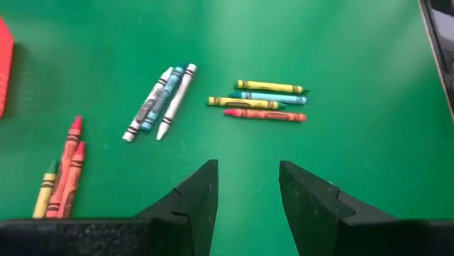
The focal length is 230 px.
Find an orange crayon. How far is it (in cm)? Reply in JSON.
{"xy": [74, 132], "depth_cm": 21.1}
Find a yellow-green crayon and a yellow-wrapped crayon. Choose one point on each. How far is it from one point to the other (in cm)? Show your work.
Yellow-green crayon: at (243, 103), depth ~ 25.4 cm
Yellow-wrapped crayon: at (245, 84), depth ~ 26.1 cm
Gap across the image ~ 2.2 cm
Depth gap = 26.1 - 25.4 = 0.7 cm
Total distance = sqrt(gap across the image**2 + depth gap**2) = sqrt(2.2**2 + 0.7**2) = 2.3 cm
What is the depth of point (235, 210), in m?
0.223
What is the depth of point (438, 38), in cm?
35.6
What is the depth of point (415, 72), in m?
0.324
